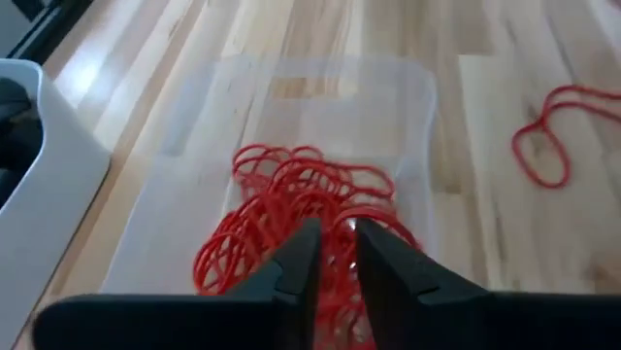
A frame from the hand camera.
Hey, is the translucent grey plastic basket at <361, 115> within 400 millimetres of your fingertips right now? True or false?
True.
